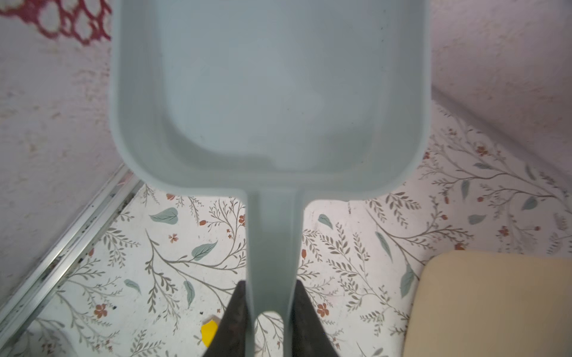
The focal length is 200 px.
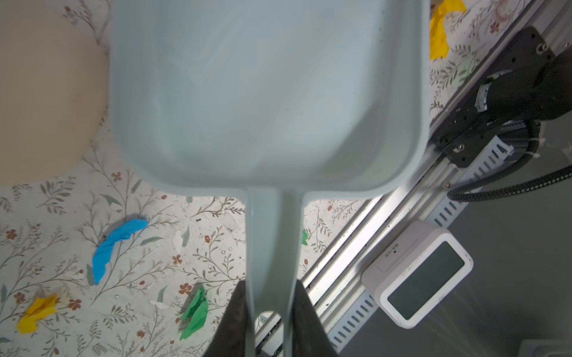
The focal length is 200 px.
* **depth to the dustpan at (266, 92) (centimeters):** 10.2
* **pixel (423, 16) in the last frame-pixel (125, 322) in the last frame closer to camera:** pixel (423, 16) in the last frame
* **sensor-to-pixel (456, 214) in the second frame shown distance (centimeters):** 32.2
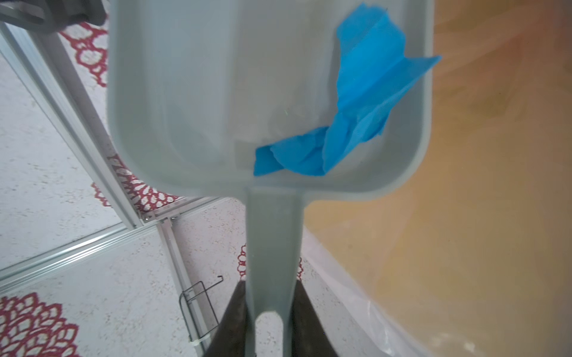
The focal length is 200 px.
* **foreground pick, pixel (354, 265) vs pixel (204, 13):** pixel (204, 13)
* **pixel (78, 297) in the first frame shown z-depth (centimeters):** 22.7
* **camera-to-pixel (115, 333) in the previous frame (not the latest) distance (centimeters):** 31.2
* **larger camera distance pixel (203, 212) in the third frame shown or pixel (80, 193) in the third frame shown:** pixel (203, 212) in the third frame shown
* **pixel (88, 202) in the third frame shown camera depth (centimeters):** 40.5
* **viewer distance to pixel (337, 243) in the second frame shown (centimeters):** 31.7
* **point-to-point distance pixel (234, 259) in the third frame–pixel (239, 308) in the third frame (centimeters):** 47.7
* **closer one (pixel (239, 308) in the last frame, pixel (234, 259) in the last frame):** pixel (239, 308) in the last frame
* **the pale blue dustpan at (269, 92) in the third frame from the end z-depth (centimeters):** 10.4
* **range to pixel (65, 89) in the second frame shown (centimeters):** 20.1
